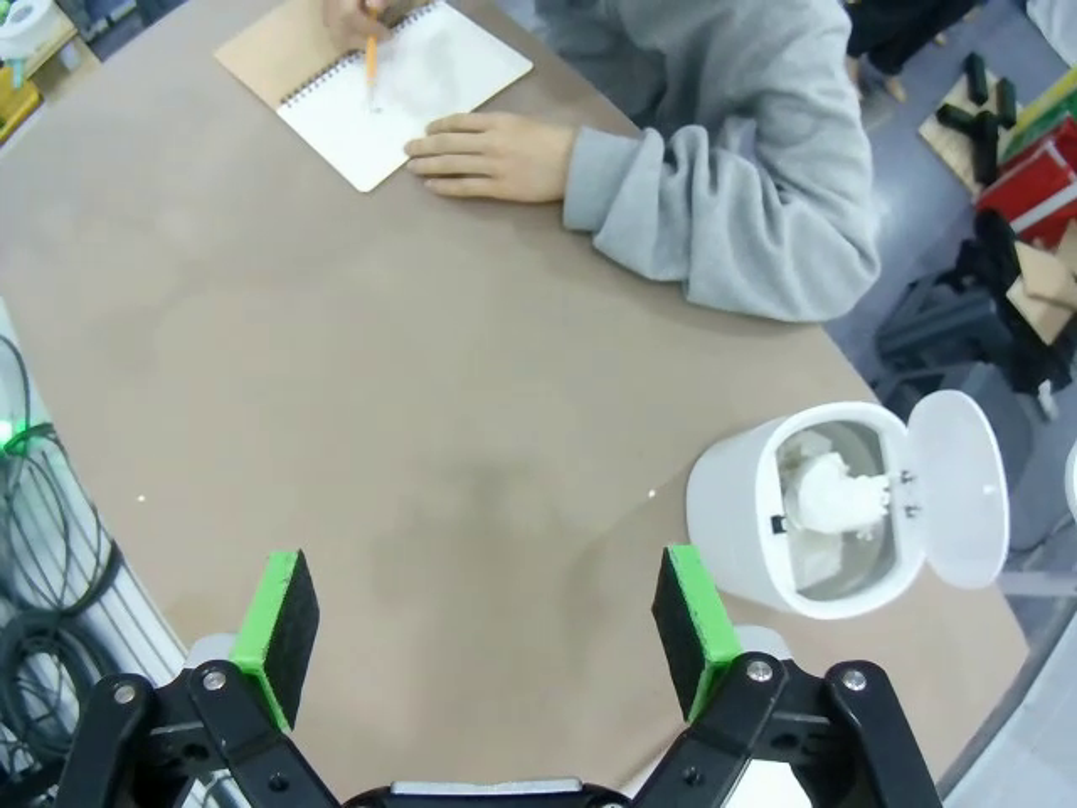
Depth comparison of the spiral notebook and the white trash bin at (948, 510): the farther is the spiral notebook.
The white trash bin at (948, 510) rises 9.2 inches from the table.
